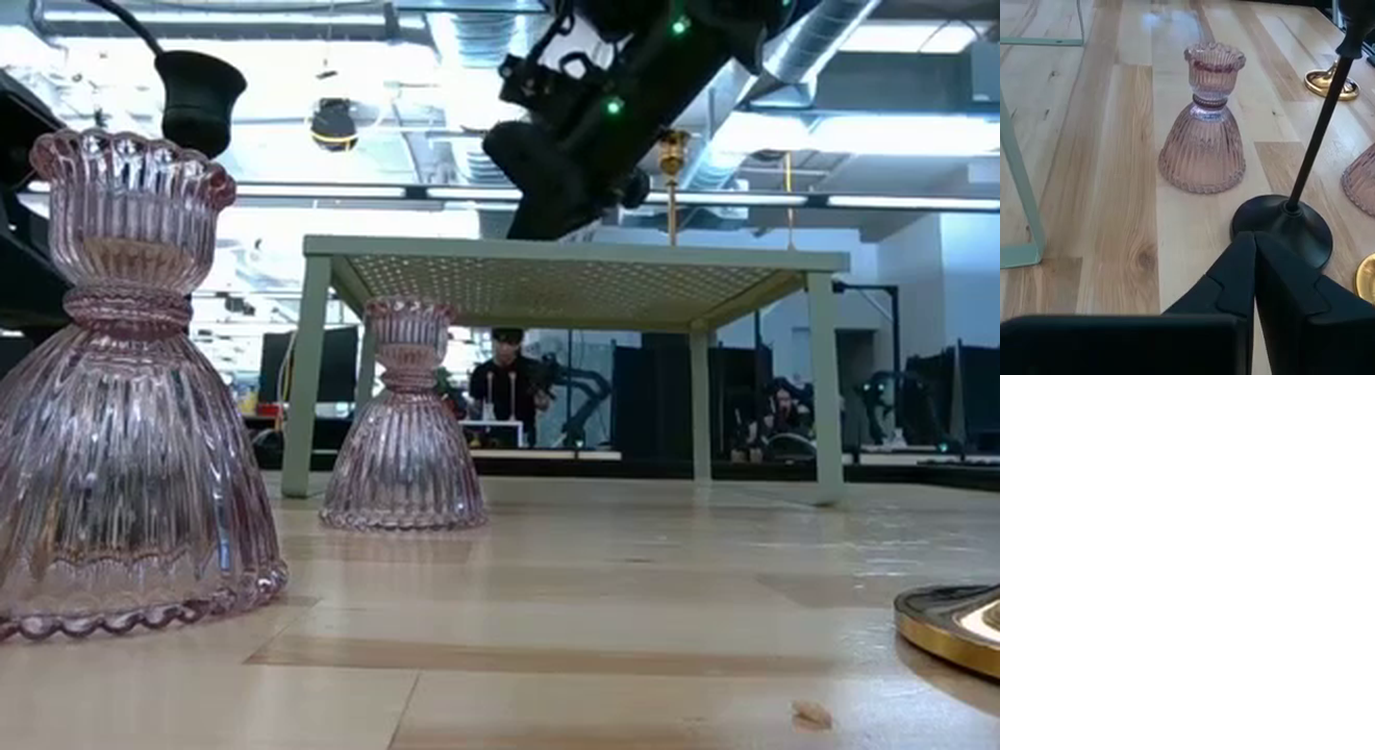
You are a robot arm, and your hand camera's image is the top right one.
1. The black holder near <1284, 223> sideways from the fingers: how far?
(A) 0.03 m right
(B) 0.03 m left
(A) 0.03 m right
2. 0.045 m forward along the gripper axis — would that still leave it short of the black holder near <1284, 223>?
(A) Yes
(B) No
(A) Yes
